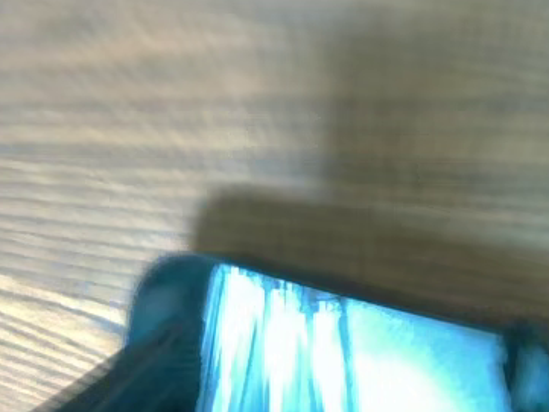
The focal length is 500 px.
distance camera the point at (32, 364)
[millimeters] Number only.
243
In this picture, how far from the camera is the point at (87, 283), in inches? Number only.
9.1
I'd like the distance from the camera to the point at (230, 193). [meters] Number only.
0.208
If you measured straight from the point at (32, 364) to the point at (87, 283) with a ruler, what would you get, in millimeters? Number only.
47
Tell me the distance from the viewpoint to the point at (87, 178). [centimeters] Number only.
22.8
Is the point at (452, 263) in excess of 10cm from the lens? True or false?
true
